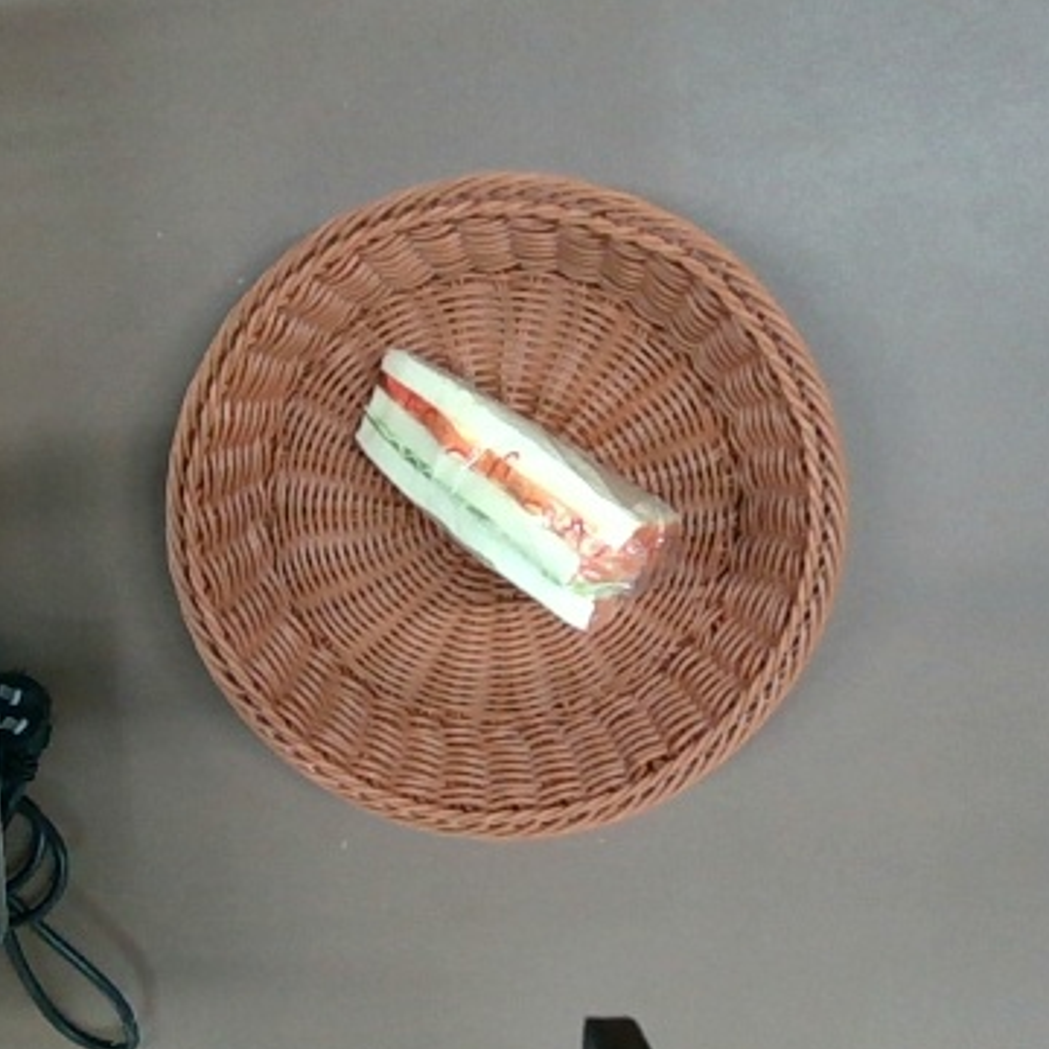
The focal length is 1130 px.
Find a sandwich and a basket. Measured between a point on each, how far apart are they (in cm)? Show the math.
Sandwich: pixel (514, 490), depth ≈ 43.7 cm
Basket: pixel (324, 639), depth ≈ 55.4 cm
Offset across the image ≈ 10.4 cm
Depth offset = 55.4 − 43.7 = 11.7 cm
Total distance = √(offset across the image² + depth offset²) = √(10.4² + 11.7²) = 15.7 cm
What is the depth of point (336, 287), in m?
0.482
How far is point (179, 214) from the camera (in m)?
0.515
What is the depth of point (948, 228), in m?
0.498
